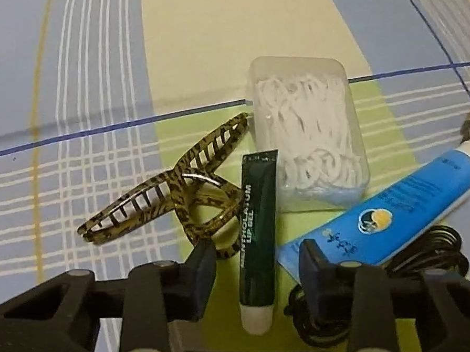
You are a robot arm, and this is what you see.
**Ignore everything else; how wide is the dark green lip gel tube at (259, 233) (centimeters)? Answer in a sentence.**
The physical width of the dark green lip gel tube at (259, 233) comes out to 1.6 cm.

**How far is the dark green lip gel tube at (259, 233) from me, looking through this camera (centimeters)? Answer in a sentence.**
The estimated depth of the dark green lip gel tube at (259, 233) from the camera is 16.2 cm.

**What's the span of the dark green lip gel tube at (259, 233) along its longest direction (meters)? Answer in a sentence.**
Based on the photo, the length of the dark green lip gel tube at (259, 233) is estimated at 0.082 m.

